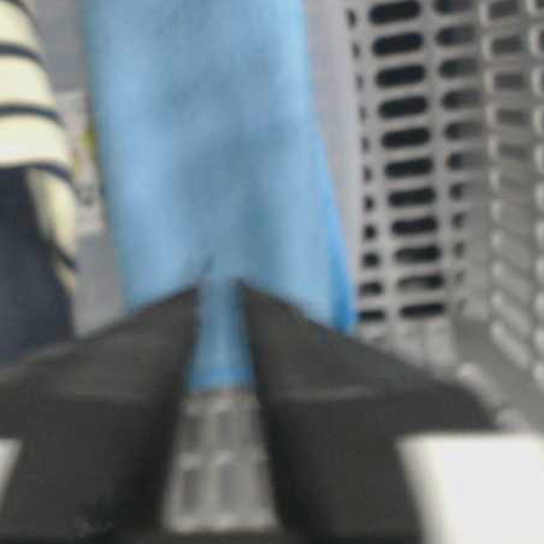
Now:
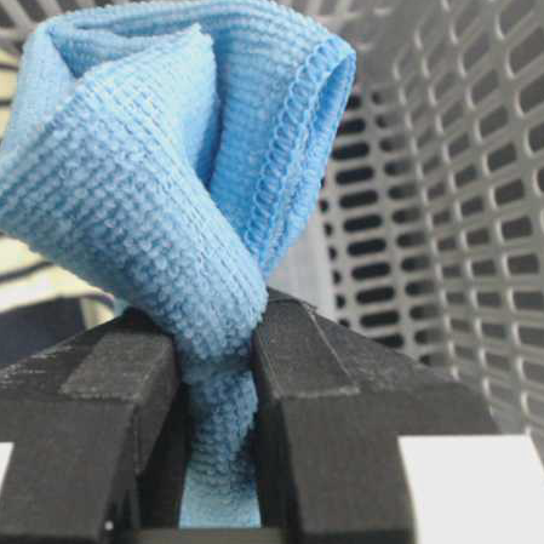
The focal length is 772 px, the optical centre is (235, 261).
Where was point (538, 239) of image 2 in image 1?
out of view
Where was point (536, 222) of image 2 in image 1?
out of view
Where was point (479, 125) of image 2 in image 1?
out of view
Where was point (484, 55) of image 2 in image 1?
out of view
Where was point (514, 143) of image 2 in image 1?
out of view
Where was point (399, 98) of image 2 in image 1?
out of view
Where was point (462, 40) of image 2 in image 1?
out of view
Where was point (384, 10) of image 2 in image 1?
out of view
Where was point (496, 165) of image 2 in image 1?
out of view
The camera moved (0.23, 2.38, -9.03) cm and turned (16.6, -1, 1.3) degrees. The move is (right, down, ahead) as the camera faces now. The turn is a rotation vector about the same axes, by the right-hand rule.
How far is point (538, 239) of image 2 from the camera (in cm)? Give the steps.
Same point in image 1: out of view, so can't triangulate
Depth by eye ≈ 29.8 cm
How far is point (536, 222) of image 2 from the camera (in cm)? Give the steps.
Same point in image 1: out of view, so can't triangulate
Depth by eye ≈ 29.7 cm
